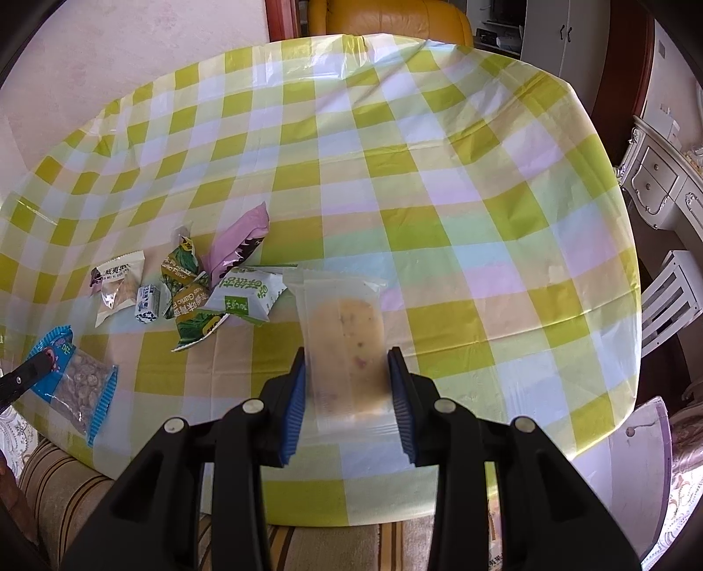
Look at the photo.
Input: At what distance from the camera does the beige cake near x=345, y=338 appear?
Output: Roughly 114 millimeters.
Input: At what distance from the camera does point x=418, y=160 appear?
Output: Roughly 292 millimeters.
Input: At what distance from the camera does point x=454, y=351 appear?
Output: Roughly 176 millimeters.
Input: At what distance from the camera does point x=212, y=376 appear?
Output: Roughly 171 millimeters.
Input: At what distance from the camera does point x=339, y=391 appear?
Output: Roughly 106 millimeters.
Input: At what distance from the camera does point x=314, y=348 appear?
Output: Roughly 114 millimeters.
